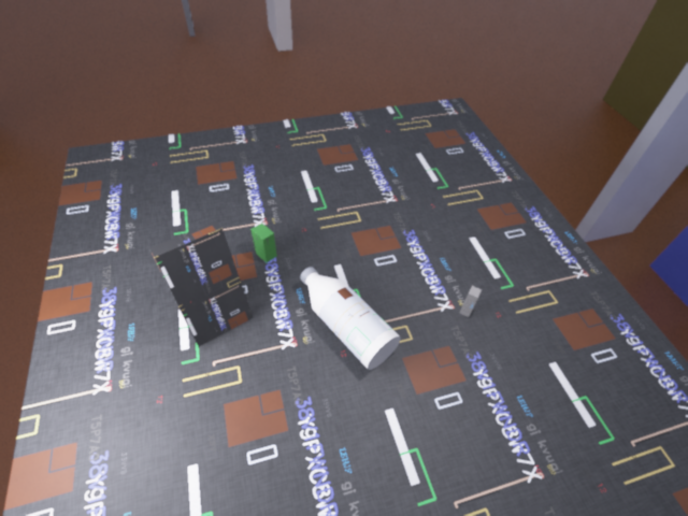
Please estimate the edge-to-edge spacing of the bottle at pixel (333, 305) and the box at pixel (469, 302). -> 138mm
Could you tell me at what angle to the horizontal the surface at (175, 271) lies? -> 76°
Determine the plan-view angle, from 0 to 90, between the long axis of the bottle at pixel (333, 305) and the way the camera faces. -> 43°
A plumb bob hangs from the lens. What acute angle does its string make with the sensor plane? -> 51°
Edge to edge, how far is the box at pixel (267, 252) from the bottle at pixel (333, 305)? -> 89mm
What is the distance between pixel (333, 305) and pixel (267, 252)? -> 188mm
